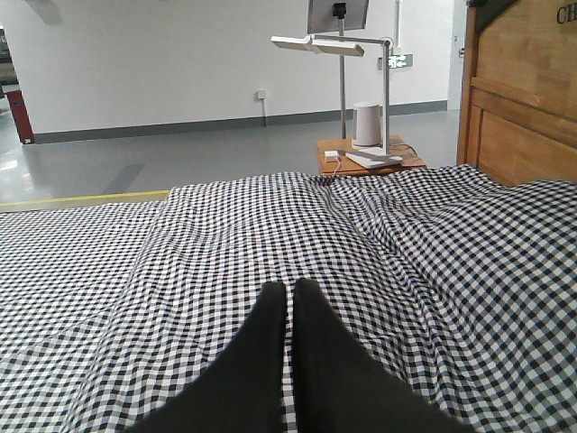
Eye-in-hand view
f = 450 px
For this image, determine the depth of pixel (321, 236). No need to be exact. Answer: Approximately 39 inches
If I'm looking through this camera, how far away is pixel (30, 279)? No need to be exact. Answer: Approximately 43 inches
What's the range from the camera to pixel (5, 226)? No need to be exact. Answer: Approximately 56 inches
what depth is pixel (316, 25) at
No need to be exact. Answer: Approximately 77 inches
